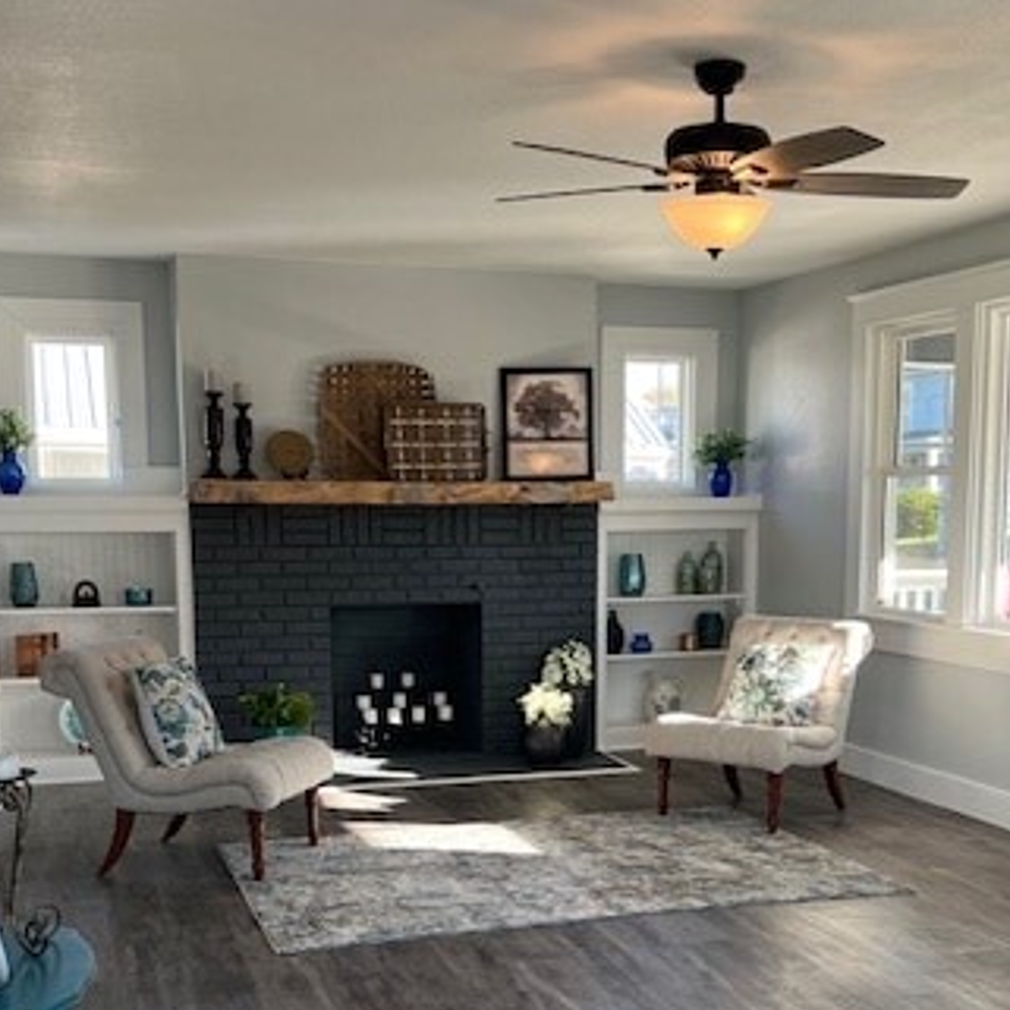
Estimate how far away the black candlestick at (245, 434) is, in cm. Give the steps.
Edges: (242, 398), (246, 480)
True span ≈ 37.9 cm
Apparent span = sqrt((246 - 242)^2 + (480 - 398)^2) = 82 px
Focal length ≈ 1460 px
Depth = focal length * true span / apparent span = 1460 * 37.9 / 82 = 674.8 cm
